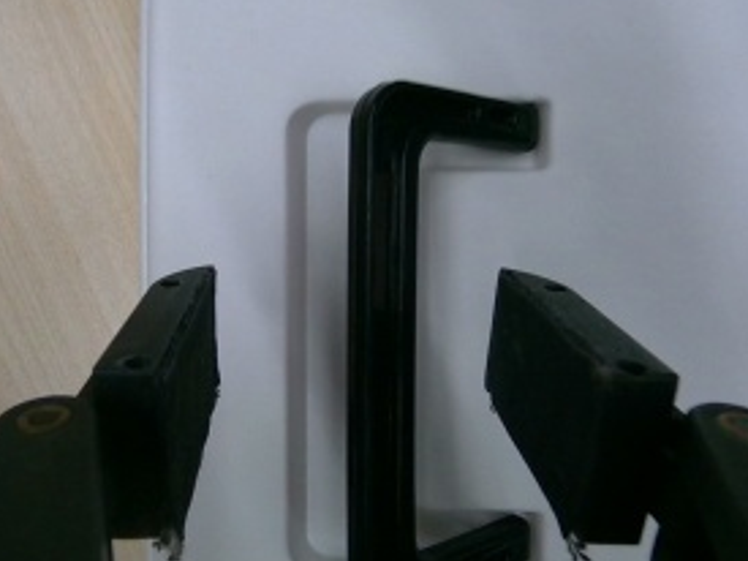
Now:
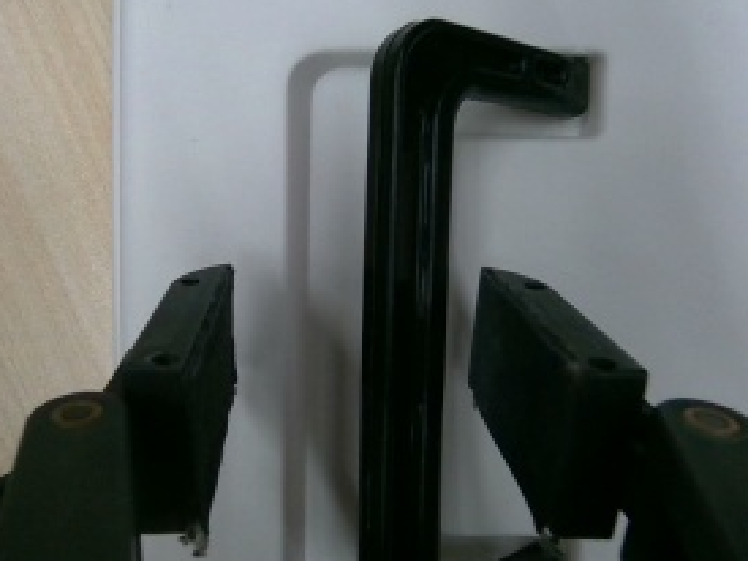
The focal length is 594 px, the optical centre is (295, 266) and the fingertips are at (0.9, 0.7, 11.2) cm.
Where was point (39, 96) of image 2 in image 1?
[76, 139]
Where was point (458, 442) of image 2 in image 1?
[427, 424]
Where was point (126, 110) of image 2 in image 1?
[152, 151]
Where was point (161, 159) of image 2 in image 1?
[181, 191]
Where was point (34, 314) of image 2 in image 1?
[71, 326]
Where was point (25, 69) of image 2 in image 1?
[65, 116]
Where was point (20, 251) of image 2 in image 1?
[59, 271]
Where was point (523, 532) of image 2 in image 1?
[497, 508]
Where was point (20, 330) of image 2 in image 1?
[59, 340]
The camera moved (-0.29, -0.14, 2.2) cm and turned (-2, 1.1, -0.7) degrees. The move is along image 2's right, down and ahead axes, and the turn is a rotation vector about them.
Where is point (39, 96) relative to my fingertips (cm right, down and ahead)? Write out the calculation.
Match in image 1: (76, 139)
Lens distortion: small
Without the rotation = (76, 139) rotated by (2, -1.1, 0.7) degrees = (63, 113)
Parallax in x = 63 - 39 = 24 px
Pixels from centre = 63 - 295 = -232 px
Depth = (focal length * move right - pixels from centre * move ahead) / parallax = (594 * (-0.29) - (-232) * 2.2) / 24 = (-172.26 - (-510.4)) / 24 = 338.14 / 24 = 14.1 cm
Right of the camera = (x - centre x) * depth / focal length = (39 - 295) * 14.1 / 594 = -6.1 cm
Down from the camera = (y - centre y) * depth / focal length = (96 - 266) * 14.1 / 594 = -4.0 cm
From the fingertips = (right, down, depth) - fingertips = (-6.1, -4.0, 14.1) - (0.9, 0.7, 11.2) = (-7.0, -4.7, 2.9) cm
Would the fingertips close on that exact spot? no
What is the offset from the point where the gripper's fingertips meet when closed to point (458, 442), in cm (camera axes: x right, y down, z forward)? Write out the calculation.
Match in image 1: (427, 424)
Lens distortion: small
Without the rotation = (427, 424) rotated by (2, -1.1, 0.7) degrees = (412, 403)
Parallax in x = 412 - 458 = -46 px
Pixels from centre = 412 - 295 = 117 px
Depth = (focal length * move right - pixels from centre * move ahead) / parallax = (594 * (-0.29) - 117 * 2.2) / (-46) = (-172.26 - 257.4) / (-46) = -429.66 / (-46) = 9.3 cm
Right of the camera = (x - centre x) * depth / focal length = (458 - 295) * 9.3 / 594 = 2.6 cm
Down from the camera = (y - centre y) * depth / focal length = (442 - 266) * 9.3 / 594 = 2.8 cm
From the fingertips = (right, down, depth) - fingertips = (2.6, 2.8, 9.3) - (0.9, 0.7, 11.2) = (1.7, 2.1, -1.9) cm
Would the fingertips close on that exact spot? maybe
